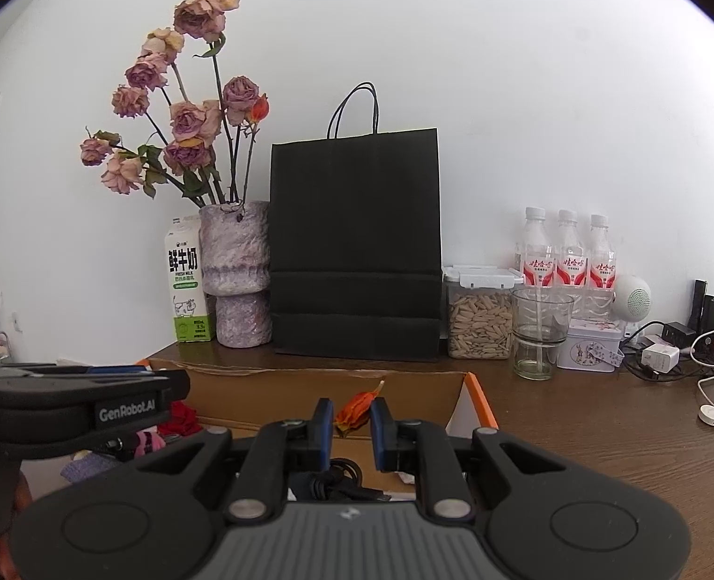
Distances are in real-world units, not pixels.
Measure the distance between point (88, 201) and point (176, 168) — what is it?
467 mm

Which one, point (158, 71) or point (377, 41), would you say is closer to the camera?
point (158, 71)

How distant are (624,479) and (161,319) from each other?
0.88 meters

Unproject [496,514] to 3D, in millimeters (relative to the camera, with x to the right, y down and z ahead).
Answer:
(25, 38, 48)

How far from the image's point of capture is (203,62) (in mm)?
581

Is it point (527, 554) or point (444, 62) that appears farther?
point (444, 62)

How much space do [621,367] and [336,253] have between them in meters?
0.47

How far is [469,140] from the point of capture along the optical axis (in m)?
0.52

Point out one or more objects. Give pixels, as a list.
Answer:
- black cable [337, 489]
- orange dried flower [356, 409]

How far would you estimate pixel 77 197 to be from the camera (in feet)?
2.38

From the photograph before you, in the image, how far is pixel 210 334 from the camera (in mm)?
599

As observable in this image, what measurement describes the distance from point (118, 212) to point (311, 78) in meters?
0.56

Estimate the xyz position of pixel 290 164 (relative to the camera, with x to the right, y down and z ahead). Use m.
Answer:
(-0.099, -0.192, 0.498)

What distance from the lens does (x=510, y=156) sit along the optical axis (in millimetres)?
513

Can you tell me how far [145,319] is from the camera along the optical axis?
0.74 metres

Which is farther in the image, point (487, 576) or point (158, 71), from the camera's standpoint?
point (158, 71)

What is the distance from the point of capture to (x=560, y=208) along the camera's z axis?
50.9 cm

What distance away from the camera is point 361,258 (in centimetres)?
48.9
